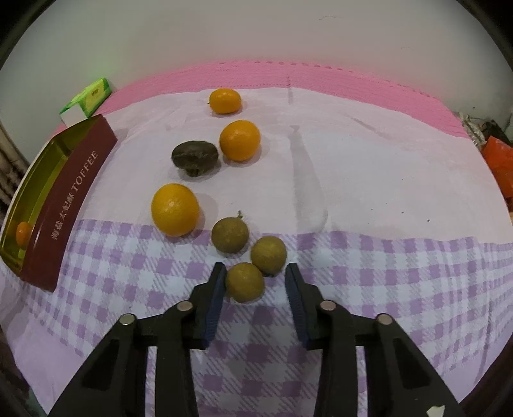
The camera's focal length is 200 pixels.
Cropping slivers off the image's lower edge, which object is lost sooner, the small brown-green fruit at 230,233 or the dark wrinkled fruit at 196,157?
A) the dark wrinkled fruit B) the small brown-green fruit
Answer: B) the small brown-green fruit
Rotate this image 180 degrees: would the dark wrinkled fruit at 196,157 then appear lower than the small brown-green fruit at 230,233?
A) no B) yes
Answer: B) yes
